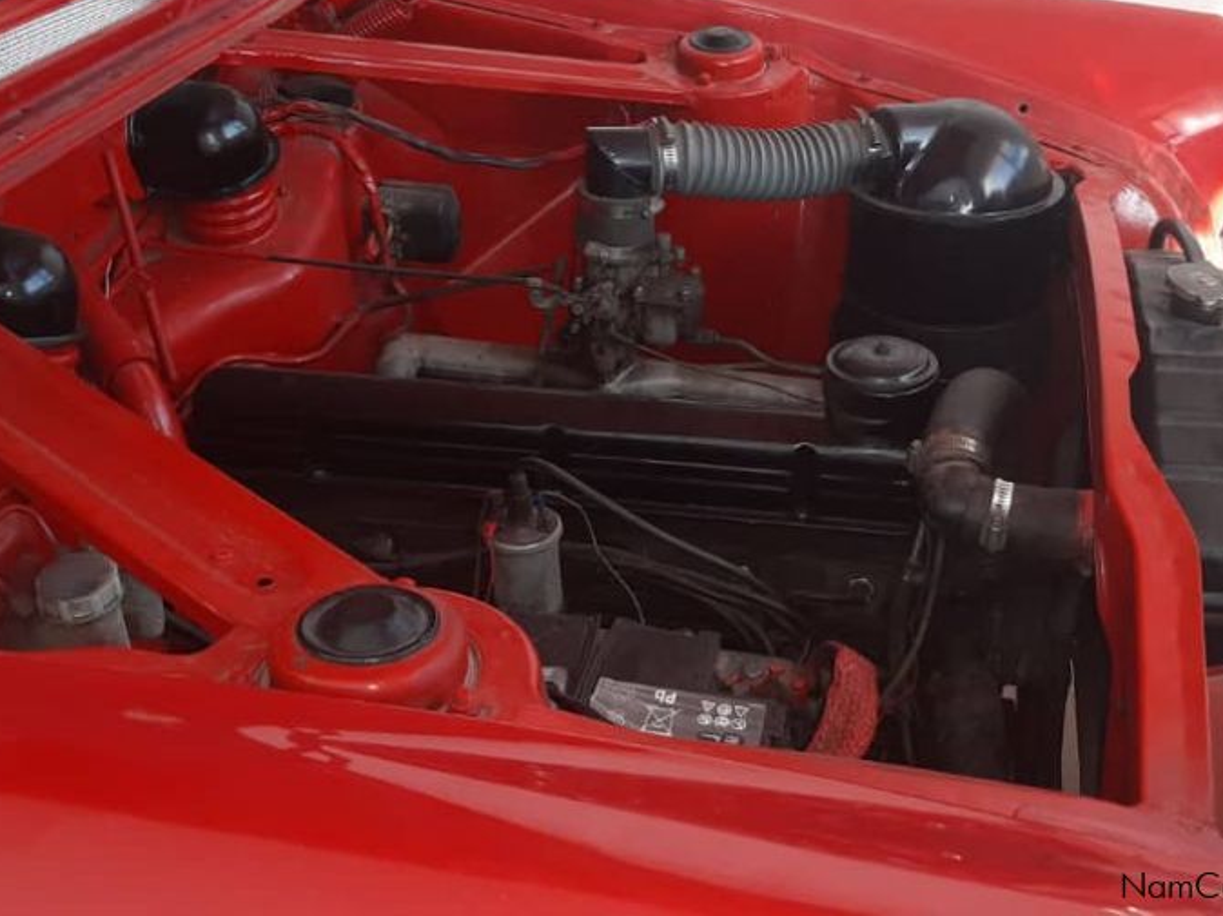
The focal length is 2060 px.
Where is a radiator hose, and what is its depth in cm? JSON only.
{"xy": [986, 492], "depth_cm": 162.4}
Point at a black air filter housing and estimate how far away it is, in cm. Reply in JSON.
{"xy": [951, 231], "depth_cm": 191.1}
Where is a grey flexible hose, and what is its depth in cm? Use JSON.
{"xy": [764, 160], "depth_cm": 193.5}
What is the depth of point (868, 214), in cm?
195.3
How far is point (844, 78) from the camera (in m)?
2.180
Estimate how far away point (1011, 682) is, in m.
1.731
